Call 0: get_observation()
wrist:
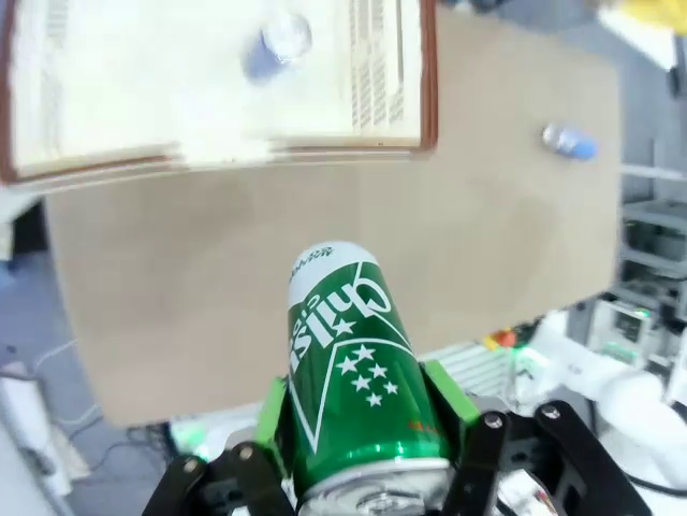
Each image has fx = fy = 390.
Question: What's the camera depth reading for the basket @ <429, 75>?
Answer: 336 mm

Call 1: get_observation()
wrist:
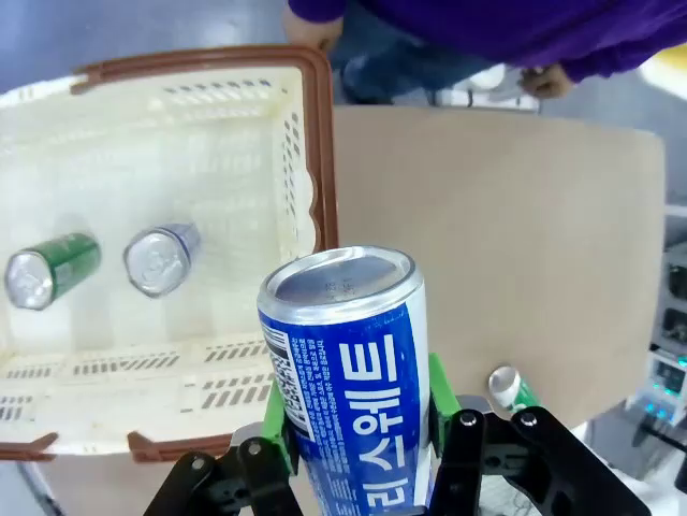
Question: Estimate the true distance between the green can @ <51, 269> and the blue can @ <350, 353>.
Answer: 269 mm

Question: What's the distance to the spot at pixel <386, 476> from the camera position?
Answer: 116 mm

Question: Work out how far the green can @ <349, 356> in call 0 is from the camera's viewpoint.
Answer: 124 mm

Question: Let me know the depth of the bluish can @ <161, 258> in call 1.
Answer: 281 mm

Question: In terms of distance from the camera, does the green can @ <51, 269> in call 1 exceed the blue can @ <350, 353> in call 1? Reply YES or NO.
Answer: YES

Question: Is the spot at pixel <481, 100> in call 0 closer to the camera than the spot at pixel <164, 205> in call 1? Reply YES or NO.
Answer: NO

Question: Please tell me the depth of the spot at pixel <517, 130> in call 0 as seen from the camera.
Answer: 689 mm

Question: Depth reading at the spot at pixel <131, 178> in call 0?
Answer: 411 mm

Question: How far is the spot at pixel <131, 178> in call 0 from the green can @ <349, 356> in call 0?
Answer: 402 mm

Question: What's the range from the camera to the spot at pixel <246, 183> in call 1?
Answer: 394 mm

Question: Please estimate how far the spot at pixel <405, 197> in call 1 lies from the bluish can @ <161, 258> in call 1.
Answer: 299 mm

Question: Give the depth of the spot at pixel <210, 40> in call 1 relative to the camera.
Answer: 1016 mm

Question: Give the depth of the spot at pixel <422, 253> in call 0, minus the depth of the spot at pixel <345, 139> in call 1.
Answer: 217 mm

